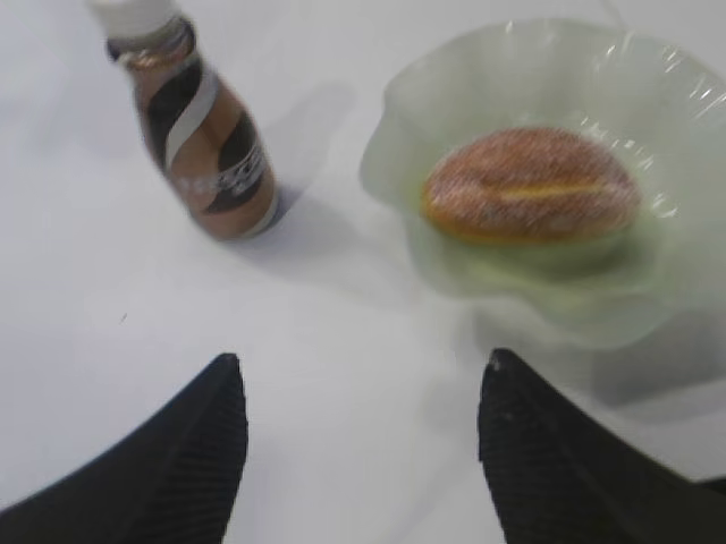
1. how much distance between gripper fingers and the bread
Around 18.7 cm, I'd say.
2. Up-down offset from the TCP line to the plate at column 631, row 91, per the wrist camera?
Jog 2.0 cm up.
3. can u tell if the plate is left or right of gripper
Right!
4. After going 18 cm forward, am I still short of the plate?
yes
